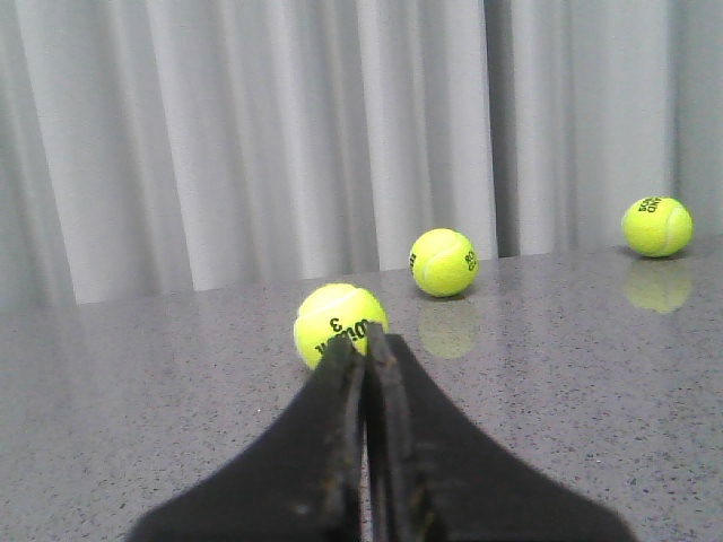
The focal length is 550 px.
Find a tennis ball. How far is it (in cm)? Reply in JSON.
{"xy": [656, 225], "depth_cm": 58.3}
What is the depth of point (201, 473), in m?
0.31
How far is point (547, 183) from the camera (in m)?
0.67
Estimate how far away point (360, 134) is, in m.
0.67
